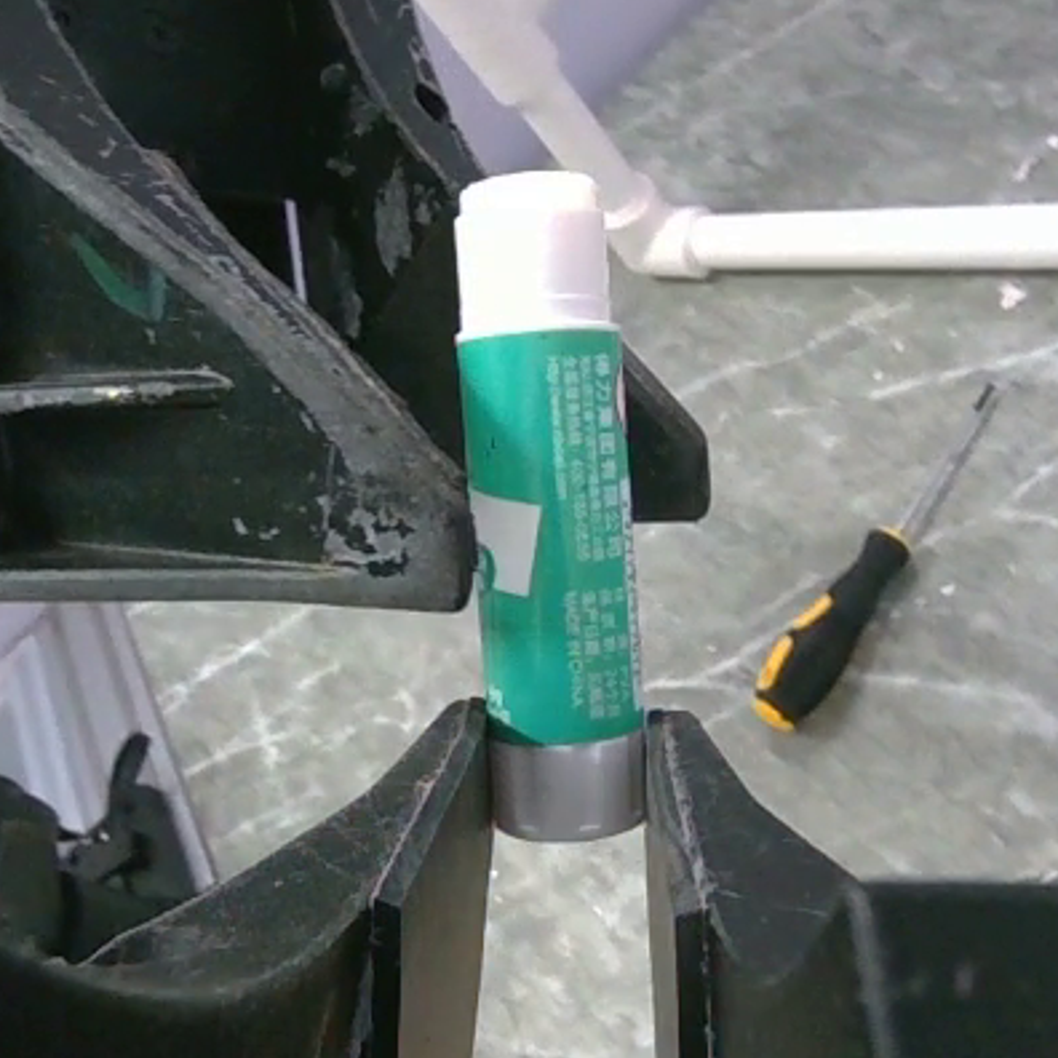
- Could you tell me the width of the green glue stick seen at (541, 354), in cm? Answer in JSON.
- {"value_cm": 1.8}
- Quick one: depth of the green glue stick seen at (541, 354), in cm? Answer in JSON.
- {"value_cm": 12.9}
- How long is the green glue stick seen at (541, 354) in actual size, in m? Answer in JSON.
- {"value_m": 0.076}
